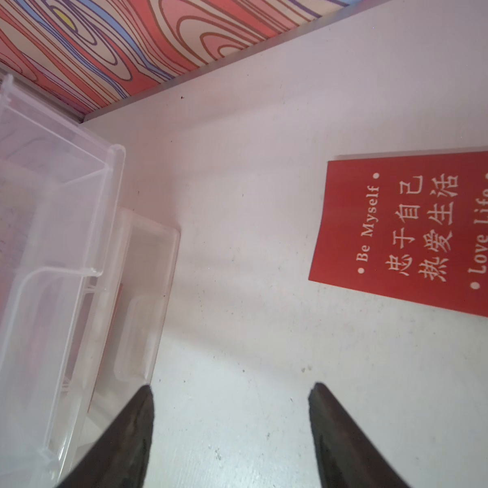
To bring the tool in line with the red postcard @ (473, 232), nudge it right.
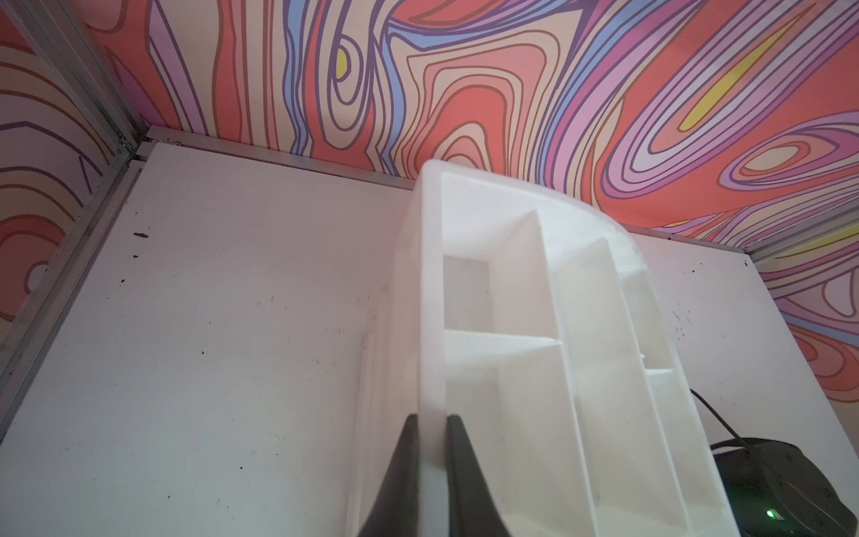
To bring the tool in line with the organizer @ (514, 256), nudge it right.
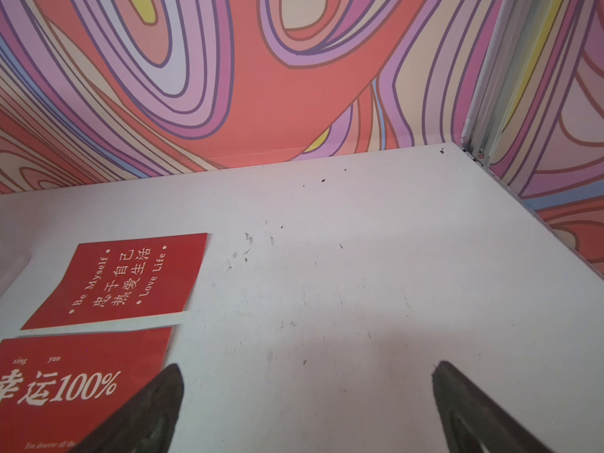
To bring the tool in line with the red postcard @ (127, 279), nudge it left.
